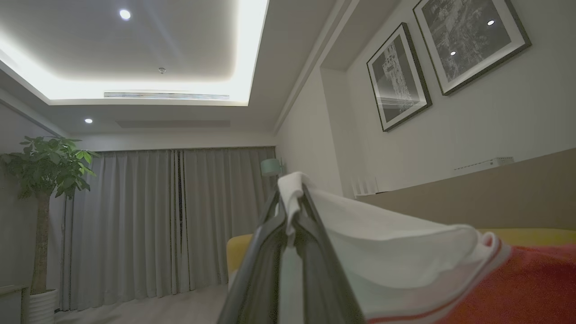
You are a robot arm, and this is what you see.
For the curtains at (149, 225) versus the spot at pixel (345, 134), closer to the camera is the spot at pixel (345, 134).
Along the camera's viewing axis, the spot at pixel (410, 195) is 1.18 m out.
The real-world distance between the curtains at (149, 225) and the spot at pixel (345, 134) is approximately 2.81 m.
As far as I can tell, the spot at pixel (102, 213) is 2.84 m from the camera.
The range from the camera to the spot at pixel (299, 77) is 2.43 m.
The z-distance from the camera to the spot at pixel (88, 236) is 2.72 m.
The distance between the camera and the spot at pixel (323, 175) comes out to 2.10 m.
